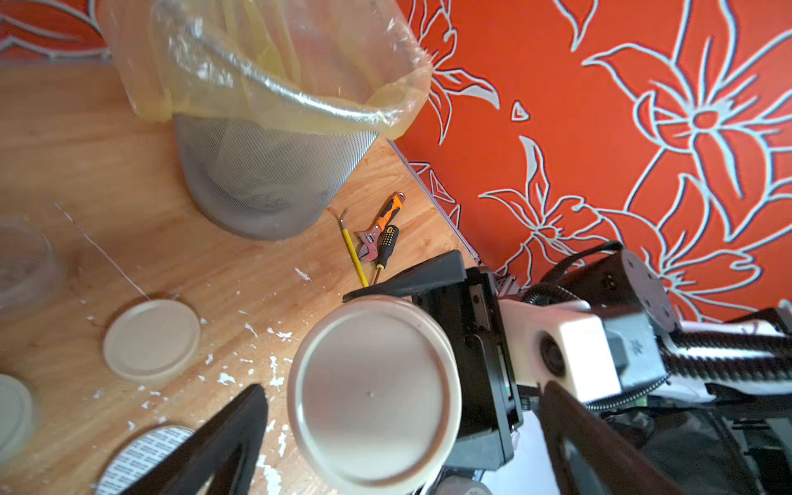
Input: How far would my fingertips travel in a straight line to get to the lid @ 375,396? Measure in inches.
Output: About 1.0 inches from the lid @ 375,396.
